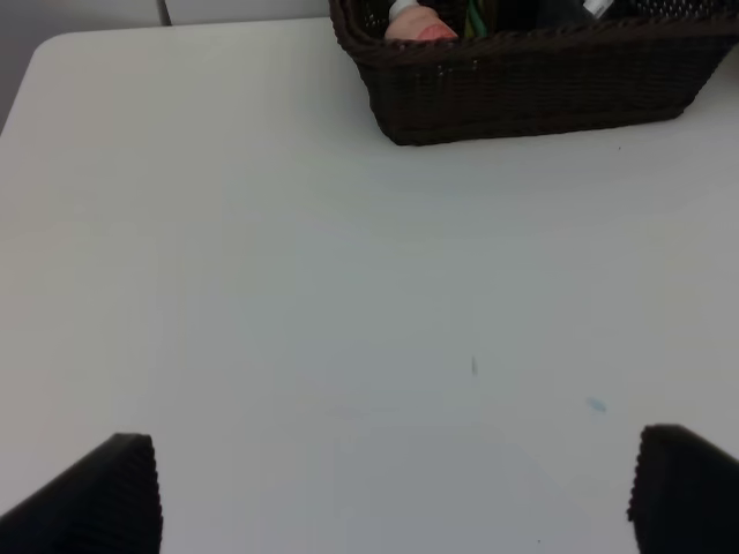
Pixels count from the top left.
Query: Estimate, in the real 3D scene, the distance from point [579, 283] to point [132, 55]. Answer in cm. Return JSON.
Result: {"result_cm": 41.4}
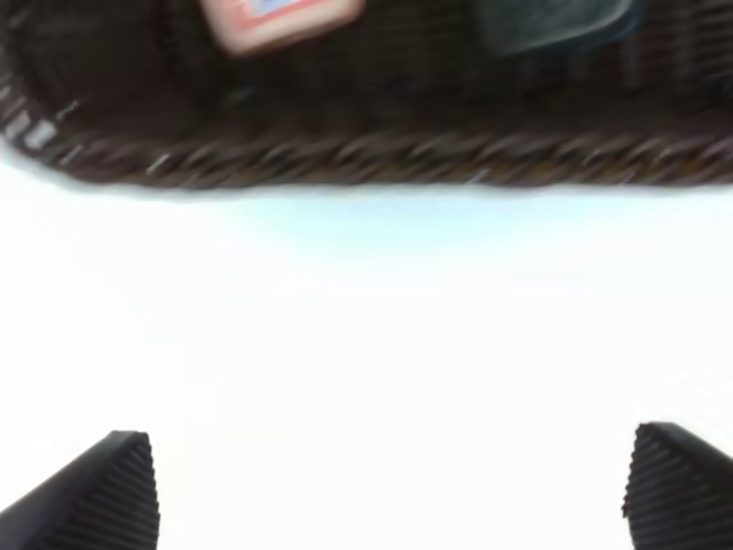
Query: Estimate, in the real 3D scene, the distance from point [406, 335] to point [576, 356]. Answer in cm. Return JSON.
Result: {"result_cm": 7.5}
